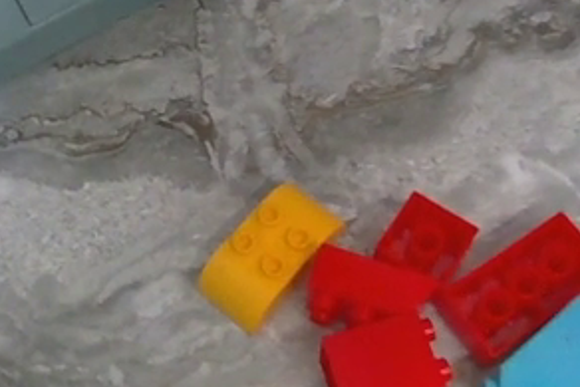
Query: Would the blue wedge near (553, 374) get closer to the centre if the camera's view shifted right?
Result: yes
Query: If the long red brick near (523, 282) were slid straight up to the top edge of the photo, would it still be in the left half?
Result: no
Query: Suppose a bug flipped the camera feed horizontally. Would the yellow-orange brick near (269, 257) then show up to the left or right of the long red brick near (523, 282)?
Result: right
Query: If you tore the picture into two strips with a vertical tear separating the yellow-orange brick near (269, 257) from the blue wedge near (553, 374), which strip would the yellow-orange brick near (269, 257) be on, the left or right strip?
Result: left
